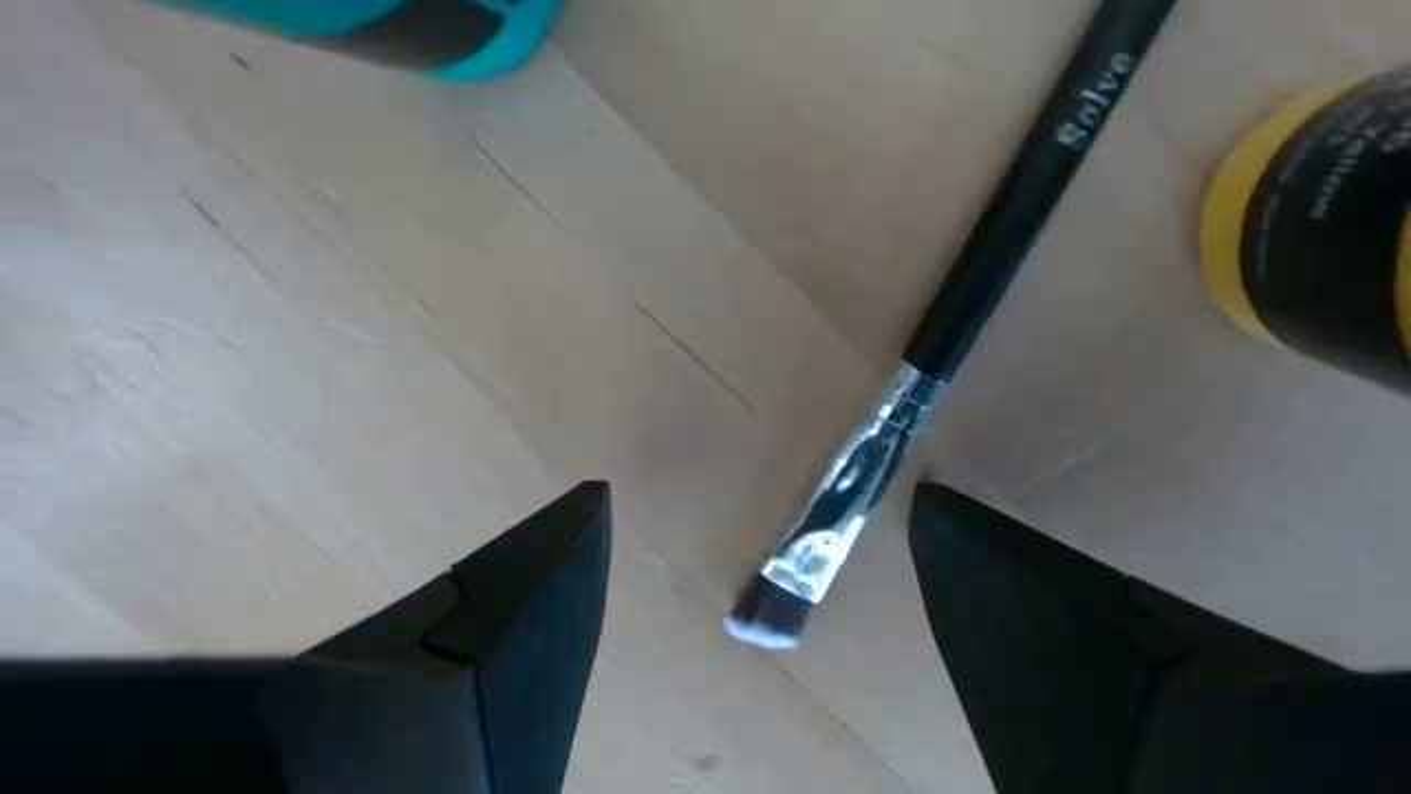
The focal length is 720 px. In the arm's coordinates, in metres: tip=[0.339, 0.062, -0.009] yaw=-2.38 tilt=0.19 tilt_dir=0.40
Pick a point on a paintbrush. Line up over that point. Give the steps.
Paintbrush: at (938, 360)
Where the gripper would land: (774, 500)
Offset right in the picture: about 0.022 m
Offset up in the picture: about 0.025 m
Picture right, in the arm's axes = (cos(yaw), sin(yaw)) = (cos(-2.38), sin(-2.38)) = (-0.724, -0.690)
Picture up, in the arm's axes = (-sin(yaw), cos(yaw)) = (0.690, -0.724)
Move = offset right * picture right + offset up * picture up = 0.022 * (-0.724, -0.690) + 0.025 * (0.690, -0.724) = (0.001, -0.033) m
Goal = tip + move = (0.339, 0.062) + (0.001, -0.033) = (0.340, 0.029) m
Distance to move = sqrt(0.001^2 + (-0.033)^2) = 0.033 m
Lined up before moving (within 0.02 m)? 0.033 >= 0.02, so no
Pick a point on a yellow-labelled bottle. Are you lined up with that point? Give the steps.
Yellow-labelled bottle: at (1312, 210)
Where the gripper would land: (774, 500)
Offset right in the picture: about 0.053 m
Offset up in the picture: about 0.047 m
Picture right, in the arm's axes = (cos(yaw), sin(yaw)) = (cos(-2.38), sin(-2.38)) = (-0.724, -0.690)
Picture up, in the arm's axes = (-sin(yaw), cos(yaw)) = (0.690, -0.724)
Move = offset right * picture right + offset up * picture up = 0.053 * (-0.724, -0.690) + 0.047 * (0.690, -0.724) = (-0.006, -0.071) m
Goal = tip + move = (0.339, 0.062) + (-0.006, -0.071) = (0.333, -0.009) m
Distance to move = sqrt((-0.006)^2 + (-0.071)^2) = 0.071 m
Lined up (within 0.02 m)? 0.071 >= 0.02, so no
